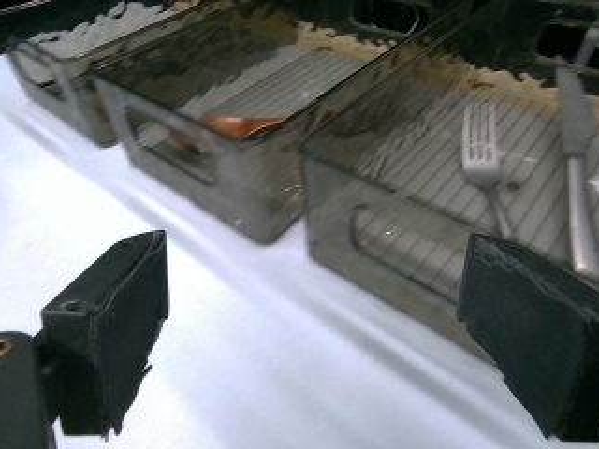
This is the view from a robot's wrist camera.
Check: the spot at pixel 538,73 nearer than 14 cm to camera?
no
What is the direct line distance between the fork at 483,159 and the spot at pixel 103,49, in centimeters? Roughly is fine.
28
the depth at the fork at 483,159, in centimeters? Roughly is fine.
28
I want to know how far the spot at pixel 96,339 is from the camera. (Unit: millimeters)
61
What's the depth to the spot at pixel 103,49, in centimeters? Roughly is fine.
29
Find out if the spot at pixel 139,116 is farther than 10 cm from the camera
yes
